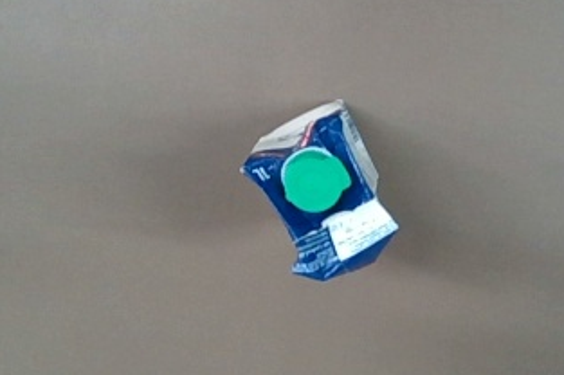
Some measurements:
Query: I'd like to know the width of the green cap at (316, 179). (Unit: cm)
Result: 3.5 cm
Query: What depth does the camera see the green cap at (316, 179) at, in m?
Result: About 0.374 m.
